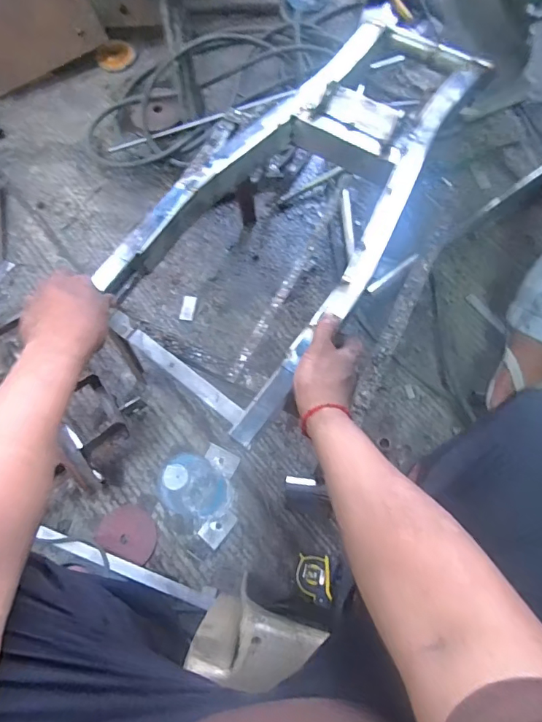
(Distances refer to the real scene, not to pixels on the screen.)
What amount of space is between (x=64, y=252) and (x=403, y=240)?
69.3cm

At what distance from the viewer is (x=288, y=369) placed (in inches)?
20.26

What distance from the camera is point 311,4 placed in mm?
1134

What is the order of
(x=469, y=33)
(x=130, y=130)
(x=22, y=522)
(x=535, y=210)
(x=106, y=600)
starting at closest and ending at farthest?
(x=22, y=522) → (x=106, y=600) → (x=469, y=33) → (x=535, y=210) → (x=130, y=130)

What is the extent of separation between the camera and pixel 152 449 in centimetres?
82.4

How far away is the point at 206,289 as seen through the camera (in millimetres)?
930

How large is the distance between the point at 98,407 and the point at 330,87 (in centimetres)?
64.5

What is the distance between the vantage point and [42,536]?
754 mm

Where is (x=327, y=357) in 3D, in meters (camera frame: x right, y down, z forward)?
(0.058, -0.004, 0.491)

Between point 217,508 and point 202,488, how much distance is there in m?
0.046

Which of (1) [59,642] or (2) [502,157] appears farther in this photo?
(2) [502,157]

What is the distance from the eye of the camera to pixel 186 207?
0.592 meters

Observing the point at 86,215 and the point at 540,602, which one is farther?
the point at 86,215

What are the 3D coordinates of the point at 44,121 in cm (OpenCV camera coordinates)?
(-53.2, -56.3, 107.8)

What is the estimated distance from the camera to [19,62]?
1.061 metres

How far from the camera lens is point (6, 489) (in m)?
0.311

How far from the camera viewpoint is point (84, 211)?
1.002 m

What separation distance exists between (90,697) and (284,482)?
1.530 ft

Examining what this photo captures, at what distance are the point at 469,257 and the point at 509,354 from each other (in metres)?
0.235

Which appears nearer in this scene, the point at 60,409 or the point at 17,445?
the point at 17,445

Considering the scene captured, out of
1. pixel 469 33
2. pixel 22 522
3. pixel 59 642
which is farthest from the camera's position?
pixel 469 33

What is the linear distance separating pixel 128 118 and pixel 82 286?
754 millimetres

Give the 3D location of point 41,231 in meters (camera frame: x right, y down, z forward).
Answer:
(-0.491, -0.277, 0.986)
